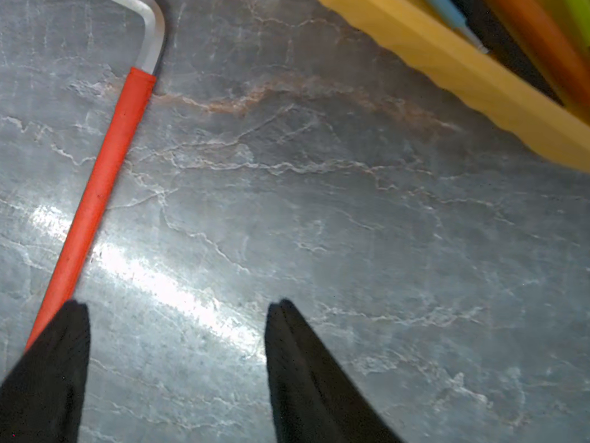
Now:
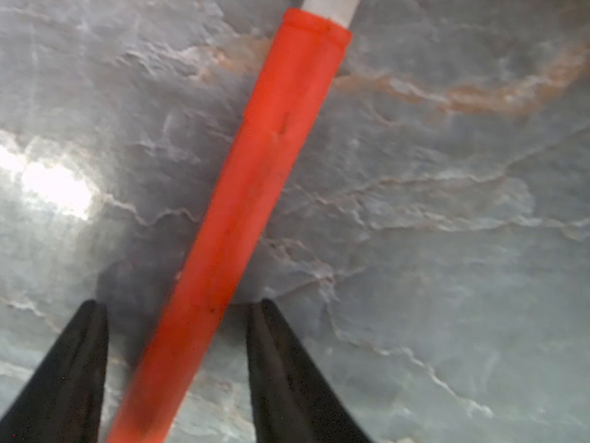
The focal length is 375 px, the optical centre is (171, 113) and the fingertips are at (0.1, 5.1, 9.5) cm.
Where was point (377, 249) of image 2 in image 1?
[183, 178]
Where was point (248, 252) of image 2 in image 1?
[115, 171]
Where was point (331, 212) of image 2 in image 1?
[161, 160]
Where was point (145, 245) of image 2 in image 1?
[76, 175]
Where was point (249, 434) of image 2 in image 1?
[126, 283]
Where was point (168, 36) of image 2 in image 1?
[88, 78]
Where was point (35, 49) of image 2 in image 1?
[32, 83]
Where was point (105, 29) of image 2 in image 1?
[62, 74]
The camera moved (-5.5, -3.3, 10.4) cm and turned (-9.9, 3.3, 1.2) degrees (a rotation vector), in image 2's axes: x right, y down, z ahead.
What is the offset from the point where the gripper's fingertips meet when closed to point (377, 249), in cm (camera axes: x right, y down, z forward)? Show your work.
In image 1: (183, 178)
Lens distortion: small
Corrected for the turn = (183, 178) rotated by (9.9, -3.3, -1.2) degrees = (162, 113)
Parallax in x = 162 - 377 = -215 px
Pixels from centre = 162 - 171 = -9 px
Depth = (focal length × move right - pixels from centre × move ahead) / parallax = (375 × (-5.5) - (-9) × 10.4) / (-215) = (-2062.5 - (-93.6)) / (-215) = -1968.9 / (-215) = 9.2 cm
Right of the camera ≈ 5.0 cm
Down from the camera ≈ 3.1 cm
Offset = (right, down, depth) - fingertips = (5.0, 3.1, 9.2) - (0.1, 5.1, 9.5) = (4.9, -2.0, -0.3) cm
If I closed now, would that point be between the fingertips? no
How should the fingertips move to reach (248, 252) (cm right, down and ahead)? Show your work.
In image 1: (115, 171)
Lens distortion: small
Corrected for the turn = (115, 171) rotated by (9.9, -3.3, -1.2) degrees = (94, 107)
Parallax in x = 94 - 248 = -154 px
Pixels from centre = 94 - 171 = -77 px
Depth = (focal length × move right - pixels from centre × move ahead) / parallax = (375 × (-5.5) - (-77) × 10.4) / (-154) = (-2062.5 - (-800.8)) / (-154) = -1261.7 / (-154) = 8.2 cm
Right of the camera ≈ 1.7 cm
Down from the camera ≈ 2.8 cm
Offset = (right, down, depth) - fingertips = (1.7, 2.8, 8.2) - (0.1, 5.1, 9.5) = (1.6, -2.3, -1.3) cm
If I closed now, would that point be between the fingertips? no
